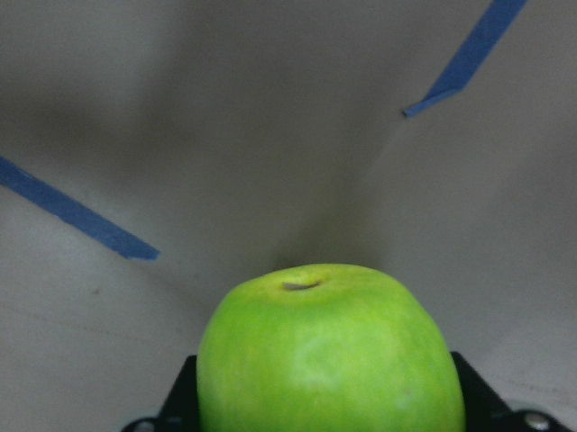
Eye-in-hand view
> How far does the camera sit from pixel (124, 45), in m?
0.150 m, roughly.
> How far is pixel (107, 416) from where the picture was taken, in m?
Close to 0.183 m.
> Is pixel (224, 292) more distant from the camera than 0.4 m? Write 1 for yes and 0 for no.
0
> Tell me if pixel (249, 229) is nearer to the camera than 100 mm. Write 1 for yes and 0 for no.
0
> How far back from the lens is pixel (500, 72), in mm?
I'd estimate 148 mm.
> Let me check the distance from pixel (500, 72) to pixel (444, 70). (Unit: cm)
Roughly 2.0 cm in a straight line.
